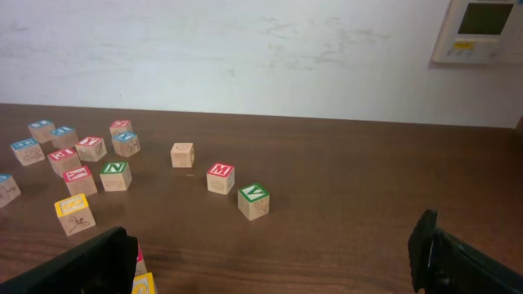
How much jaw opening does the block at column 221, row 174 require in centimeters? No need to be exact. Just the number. 4
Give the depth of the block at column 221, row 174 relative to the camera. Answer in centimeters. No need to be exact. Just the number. 37
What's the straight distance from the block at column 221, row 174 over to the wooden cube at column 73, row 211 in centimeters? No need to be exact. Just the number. 18
